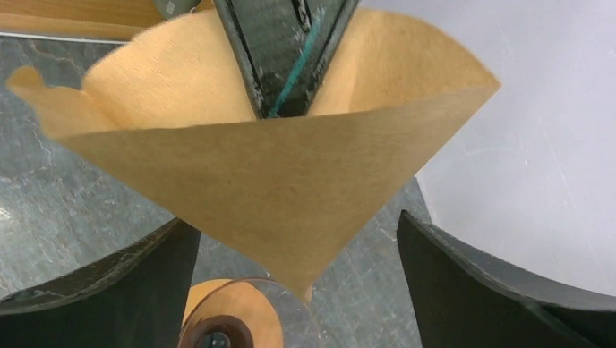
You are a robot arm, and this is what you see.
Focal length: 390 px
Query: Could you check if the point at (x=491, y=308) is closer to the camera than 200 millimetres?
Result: Yep
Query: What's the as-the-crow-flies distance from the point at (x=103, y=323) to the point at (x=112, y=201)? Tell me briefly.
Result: Somewhere around 419 millimetres.
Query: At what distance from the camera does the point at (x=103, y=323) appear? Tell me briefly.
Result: Looks like 78 millimetres.
